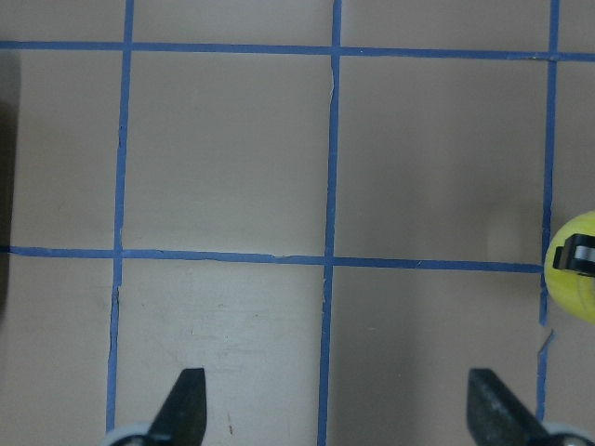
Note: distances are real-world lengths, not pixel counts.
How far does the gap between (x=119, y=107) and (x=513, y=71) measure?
448 mm

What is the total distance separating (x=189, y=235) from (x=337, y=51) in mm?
268

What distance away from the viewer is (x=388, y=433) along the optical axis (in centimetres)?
48.1

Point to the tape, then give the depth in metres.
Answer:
(574,269), 0.332 metres

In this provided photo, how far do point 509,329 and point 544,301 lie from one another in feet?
0.161

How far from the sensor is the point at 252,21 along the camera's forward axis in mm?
491

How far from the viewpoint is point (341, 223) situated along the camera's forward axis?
486 millimetres

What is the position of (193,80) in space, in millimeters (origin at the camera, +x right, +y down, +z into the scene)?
(-121, -165, 492)

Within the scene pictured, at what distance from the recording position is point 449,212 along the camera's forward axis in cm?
48.3

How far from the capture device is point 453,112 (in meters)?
0.484

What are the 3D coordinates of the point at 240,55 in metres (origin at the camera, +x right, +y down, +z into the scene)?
(-0.068, -0.193, 0.491)

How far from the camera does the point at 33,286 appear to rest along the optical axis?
0.493m

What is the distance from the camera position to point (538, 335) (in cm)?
47.8

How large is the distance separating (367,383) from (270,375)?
0.359 feet

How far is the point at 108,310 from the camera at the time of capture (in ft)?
1.609
